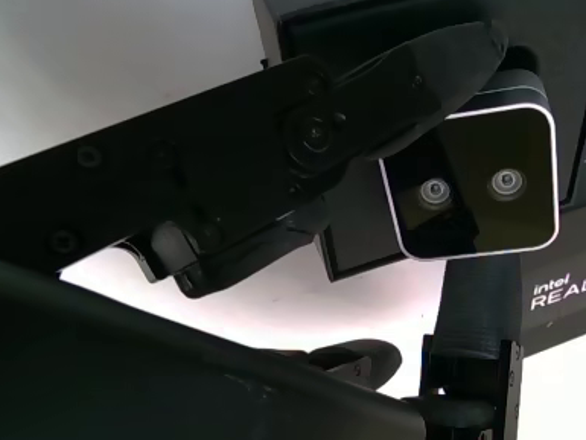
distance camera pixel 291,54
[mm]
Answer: Depth: 133 mm.
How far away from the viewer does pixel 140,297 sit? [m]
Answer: I'd say 0.227 m.
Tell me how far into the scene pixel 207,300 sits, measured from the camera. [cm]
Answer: The depth is 23.7 cm.
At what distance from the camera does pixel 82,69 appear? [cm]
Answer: 16.6 cm, roughly.
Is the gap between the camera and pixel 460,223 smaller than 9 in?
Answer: yep
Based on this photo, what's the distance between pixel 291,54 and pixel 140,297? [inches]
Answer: Roughly 5.0 in.
